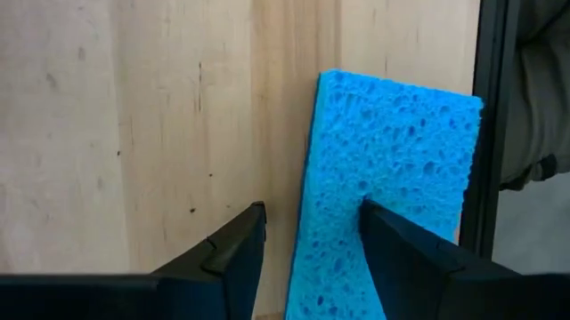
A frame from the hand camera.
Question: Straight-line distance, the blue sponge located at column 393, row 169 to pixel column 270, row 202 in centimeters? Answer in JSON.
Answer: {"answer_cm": 4.5}

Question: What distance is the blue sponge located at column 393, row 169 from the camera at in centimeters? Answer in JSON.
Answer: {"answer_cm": 10.1}

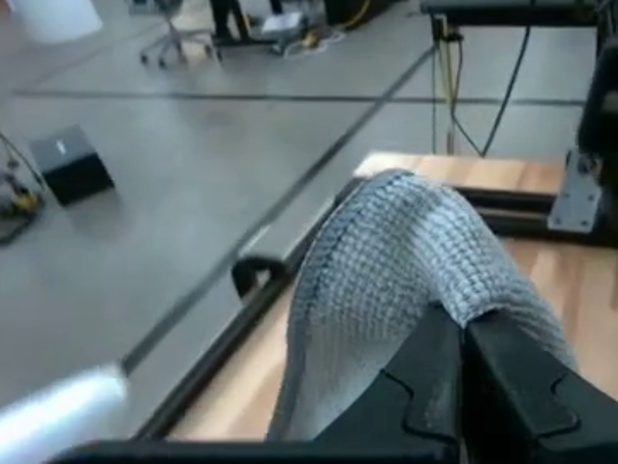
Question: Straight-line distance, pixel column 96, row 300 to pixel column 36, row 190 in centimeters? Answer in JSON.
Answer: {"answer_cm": 125.1}

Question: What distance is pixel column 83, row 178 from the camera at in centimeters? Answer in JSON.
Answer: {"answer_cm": 312.4}

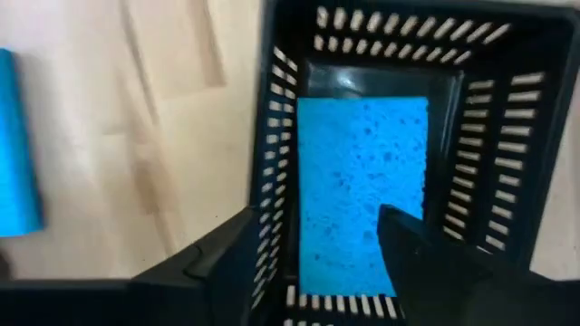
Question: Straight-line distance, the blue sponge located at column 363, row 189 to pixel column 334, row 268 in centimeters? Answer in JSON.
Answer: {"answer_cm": 4.2}

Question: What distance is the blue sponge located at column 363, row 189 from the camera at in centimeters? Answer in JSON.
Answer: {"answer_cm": 14.9}

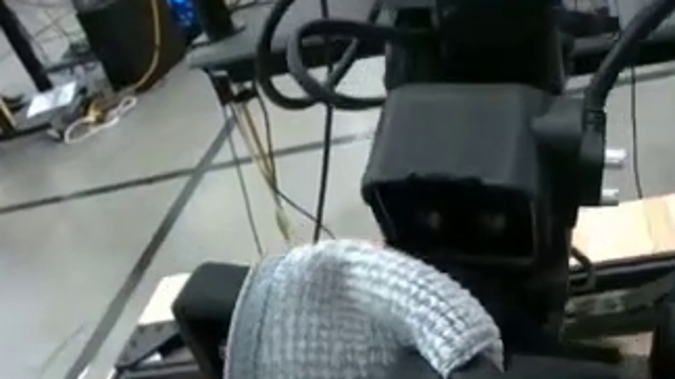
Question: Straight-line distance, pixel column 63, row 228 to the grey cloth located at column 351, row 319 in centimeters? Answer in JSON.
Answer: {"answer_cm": 331.8}

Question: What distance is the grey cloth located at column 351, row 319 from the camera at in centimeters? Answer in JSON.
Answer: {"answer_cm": 11.8}

